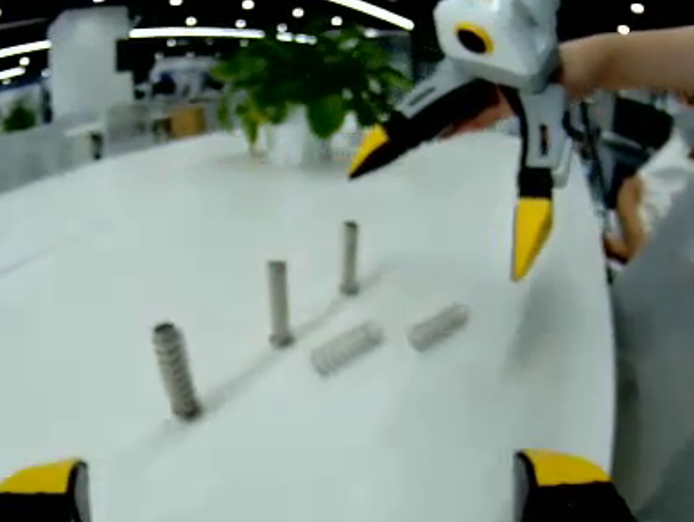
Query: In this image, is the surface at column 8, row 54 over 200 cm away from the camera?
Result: yes
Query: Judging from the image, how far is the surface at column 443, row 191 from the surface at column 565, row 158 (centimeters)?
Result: ~40.5 cm
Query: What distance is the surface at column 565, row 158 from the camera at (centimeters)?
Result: ~20.2 cm
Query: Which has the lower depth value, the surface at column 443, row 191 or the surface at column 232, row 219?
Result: the surface at column 232, row 219
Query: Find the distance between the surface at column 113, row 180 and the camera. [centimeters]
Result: ~67.2 cm
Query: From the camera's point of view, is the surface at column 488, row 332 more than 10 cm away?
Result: yes
